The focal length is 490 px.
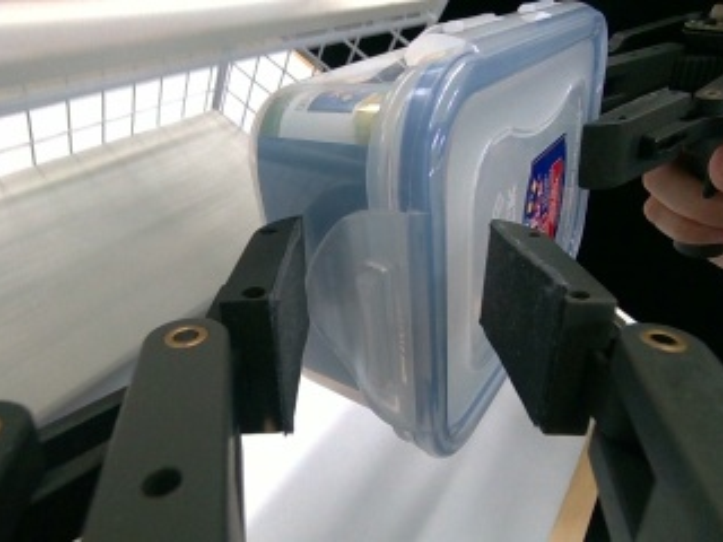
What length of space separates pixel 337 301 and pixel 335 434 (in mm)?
209

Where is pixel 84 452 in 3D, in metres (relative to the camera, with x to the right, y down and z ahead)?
(-0.039, 0.025, 0.068)

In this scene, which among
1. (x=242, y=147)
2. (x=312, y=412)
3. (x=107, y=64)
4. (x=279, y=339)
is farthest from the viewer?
(x=242, y=147)

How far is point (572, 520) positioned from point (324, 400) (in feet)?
0.64

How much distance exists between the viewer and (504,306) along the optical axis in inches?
3.86

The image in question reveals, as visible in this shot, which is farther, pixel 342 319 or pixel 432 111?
pixel 342 319

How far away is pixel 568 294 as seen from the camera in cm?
7.6

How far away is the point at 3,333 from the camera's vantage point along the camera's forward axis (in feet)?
0.85

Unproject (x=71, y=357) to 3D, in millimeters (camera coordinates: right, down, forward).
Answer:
(-157, 47, 264)

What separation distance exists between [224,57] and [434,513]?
0.917ft

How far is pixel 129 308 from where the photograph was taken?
0.29 metres

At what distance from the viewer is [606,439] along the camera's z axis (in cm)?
7.5

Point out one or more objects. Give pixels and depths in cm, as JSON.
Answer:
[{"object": "side latch", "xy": [371, 306], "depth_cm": 11.4}]

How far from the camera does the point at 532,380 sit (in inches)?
3.40

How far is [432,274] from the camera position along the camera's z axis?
10.3cm

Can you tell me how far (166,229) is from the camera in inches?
13.35

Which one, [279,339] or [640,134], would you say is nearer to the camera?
[279,339]
